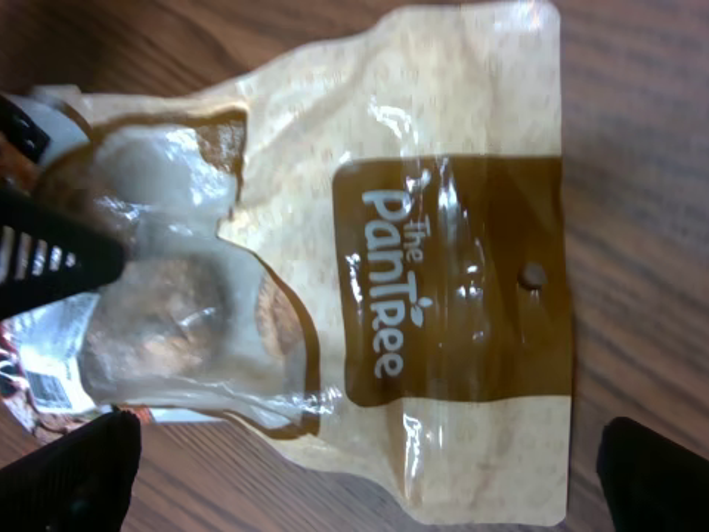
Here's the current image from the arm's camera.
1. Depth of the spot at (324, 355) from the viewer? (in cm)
15.5 centimeters
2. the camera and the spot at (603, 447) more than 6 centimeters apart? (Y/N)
Y
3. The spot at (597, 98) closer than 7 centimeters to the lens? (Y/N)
N
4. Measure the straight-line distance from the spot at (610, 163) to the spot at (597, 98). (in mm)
18 millimeters
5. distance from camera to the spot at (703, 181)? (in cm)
12.1 centimeters
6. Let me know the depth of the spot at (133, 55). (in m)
0.196 meters
